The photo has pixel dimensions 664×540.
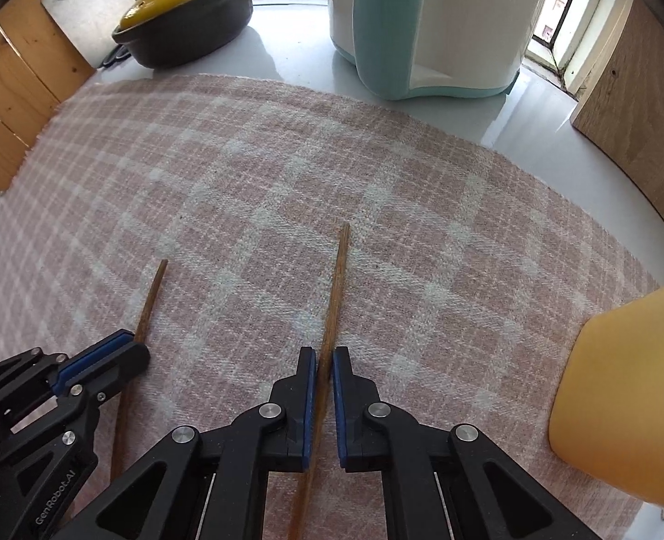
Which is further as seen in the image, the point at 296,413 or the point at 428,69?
the point at 428,69

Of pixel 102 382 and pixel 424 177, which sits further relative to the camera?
pixel 424 177

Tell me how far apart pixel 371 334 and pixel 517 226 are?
0.356 ft

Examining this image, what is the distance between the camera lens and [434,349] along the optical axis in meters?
0.12

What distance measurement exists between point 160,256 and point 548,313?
0.743 feet

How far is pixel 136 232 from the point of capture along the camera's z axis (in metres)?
0.15

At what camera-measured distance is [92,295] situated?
139mm

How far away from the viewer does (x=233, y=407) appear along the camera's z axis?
119 mm

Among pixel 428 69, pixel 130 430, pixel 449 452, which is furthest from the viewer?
pixel 428 69

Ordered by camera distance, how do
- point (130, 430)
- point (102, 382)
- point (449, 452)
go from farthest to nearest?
point (130, 430), point (102, 382), point (449, 452)

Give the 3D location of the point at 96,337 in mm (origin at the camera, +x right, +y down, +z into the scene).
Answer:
(-151, 42, 131)

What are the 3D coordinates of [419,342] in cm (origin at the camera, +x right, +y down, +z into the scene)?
(4.1, 3.3, 12.5)

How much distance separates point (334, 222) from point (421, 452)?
0.371 feet

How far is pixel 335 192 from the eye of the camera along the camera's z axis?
14.9 cm

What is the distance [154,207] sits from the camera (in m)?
0.15

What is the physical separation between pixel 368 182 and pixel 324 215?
32 mm

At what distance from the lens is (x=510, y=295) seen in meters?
0.13

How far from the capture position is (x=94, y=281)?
14.2 centimetres

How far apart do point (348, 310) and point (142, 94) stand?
0.29 meters

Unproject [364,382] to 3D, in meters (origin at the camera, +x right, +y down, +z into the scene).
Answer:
(0.012, 0.040, 0.094)

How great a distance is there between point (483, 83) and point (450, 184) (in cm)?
9.6

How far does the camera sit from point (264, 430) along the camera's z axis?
69 mm

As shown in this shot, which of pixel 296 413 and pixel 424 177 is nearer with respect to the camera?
pixel 296 413
